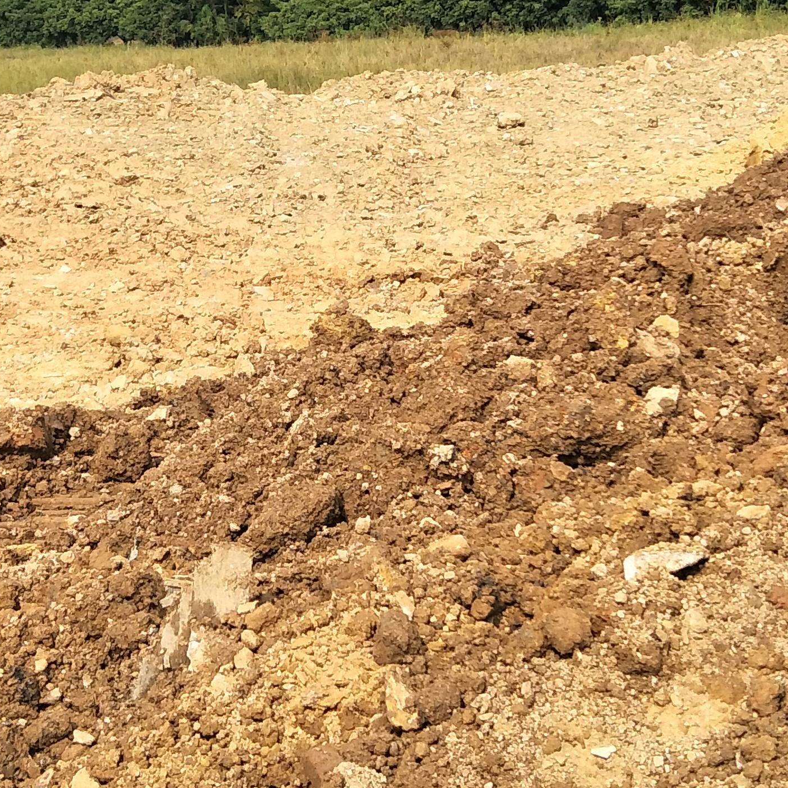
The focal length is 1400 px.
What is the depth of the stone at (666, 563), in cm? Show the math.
Opposite edges: (622, 566), (708, 557)
Physical span ~ 26.1 cm
Span in the image = sqrt((708 - 622)**2 + (566 - 557)**2) = 86 px
Distance = focal length * physical span / span in the image = 1400 * 26.1 / 86 = 424.9 cm
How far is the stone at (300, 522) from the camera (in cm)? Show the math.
Opposite edges: (245, 544), (338, 486)
Physical span ~ 36.8 cm
Span in the image = sqrt((338 - 245)**2 + (544 - 486)**2) = 110 px
Distance = focal length * physical span / span in the image = 1400 * 36.8 / 110 = 468.4 cm
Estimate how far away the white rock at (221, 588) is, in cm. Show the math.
Opposite edges: (221, 545), (221, 623)
Physical span ~ 25.0 cm
Span in the image = 623 - 545 = 78 px
Distance = focal length * physical span / span in the image = 1400 * 25.0 / 78 = 448.7 cm
